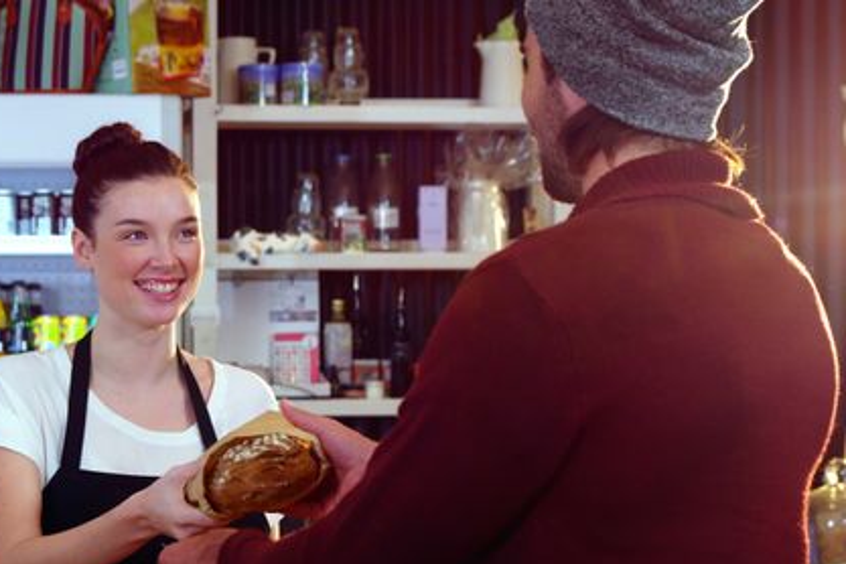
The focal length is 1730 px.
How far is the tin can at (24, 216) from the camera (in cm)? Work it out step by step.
Opposite edges: (24, 192), (24, 235)
Real size ≈ 12.6 cm
Size in pixels = 235 − 192 = 43 px
Depth = focal length × real size / size in pixels = 1730 × 12.6 / 43 = 506.9 cm
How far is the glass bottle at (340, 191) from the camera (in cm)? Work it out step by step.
Opposite edges: (336, 152), (341, 240)
Real size ≈ 28.1 cm
Size in pixels = √((341 − 336)² + (240 − 152)²) = 88 px
Depth = focal length × real size / size in pixels = 1730 × 28.1 / 88 = 552.4 cm
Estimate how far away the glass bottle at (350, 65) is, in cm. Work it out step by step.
Opposite edges: (351, 26), (347, 104)
Real size ≈ 24.4 cm
Size in pixels = √((351 − 347)² + (104 − 26)²) = 78 px
Depth = focal length × real size / size in pixels = 1730 × 24.4 / 78 = 541.2 cm
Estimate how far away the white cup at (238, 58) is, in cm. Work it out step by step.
Opposite edges: (237, 36), (237, 103)
Real size ≈ 20.9 cm
Size in pixels = 103 − 36 = 67 px
Depth = focal length × real size / size in pixels = 1730 × 20.9 / 67 = 539.7 cm
